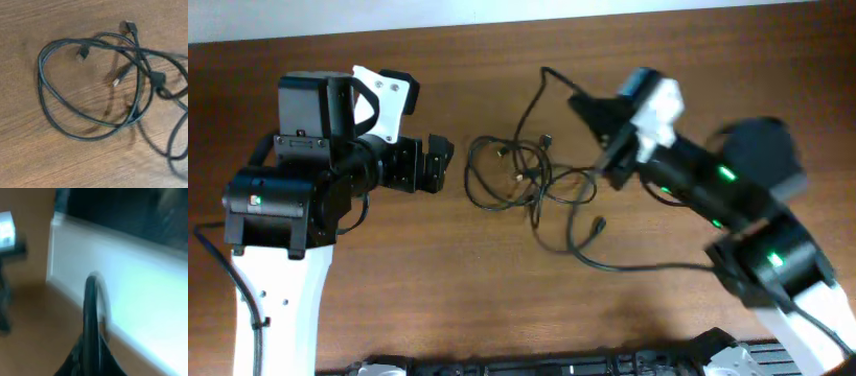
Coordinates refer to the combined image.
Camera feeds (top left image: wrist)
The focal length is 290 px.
Give the depth of pixel (140, 76) relative to the camera.
A: 46.1 cm
B: 11.9 cm
C: 23.4 cm
Answer:
A
What's the depth of pixel (185, 134) in this frame?
A: 24.9 cm
B: 45.8 cm
Answer:
B
What distance separates pixel (68, 145) from the camera?
A: 6.7 cm
B: 12.4 cm
C: 22.9 cm
D: 42.2 cm
Answer:
D
